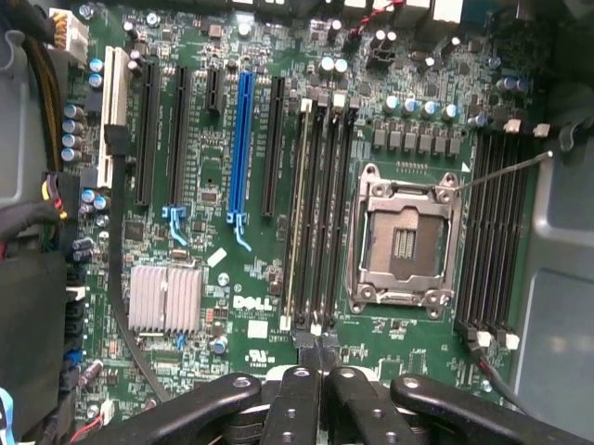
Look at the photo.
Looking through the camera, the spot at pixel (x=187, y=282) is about 0.239 m away.
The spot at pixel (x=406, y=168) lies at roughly 0.250 m from the camera.
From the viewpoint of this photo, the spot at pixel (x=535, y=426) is 0.082 m away.
